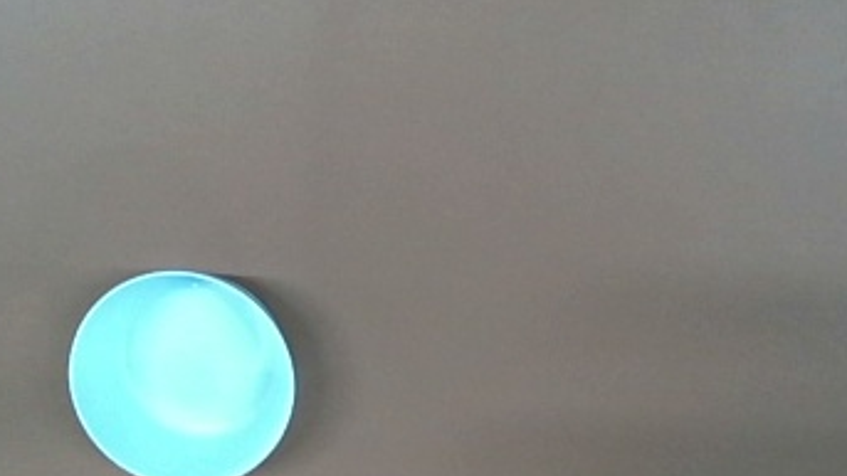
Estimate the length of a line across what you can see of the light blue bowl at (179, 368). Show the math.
True span ≈ 12.0 cm
Opposite edges: (70, 379), (295, 379)
Span in pixels = 295 - 70 = 225 px
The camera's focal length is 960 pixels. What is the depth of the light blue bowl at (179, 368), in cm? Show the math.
Depth = focal length × true span / span in pixels = 960 × 12.0 / 225 = 51.2 cm
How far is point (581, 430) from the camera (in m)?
0.536
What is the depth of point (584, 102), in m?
0.492
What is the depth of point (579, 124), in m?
0.495
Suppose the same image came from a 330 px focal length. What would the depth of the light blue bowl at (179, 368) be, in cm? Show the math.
Depth = focal length × true span / span in pixels = 330 × 12.0 / 225 = 17.6 cm
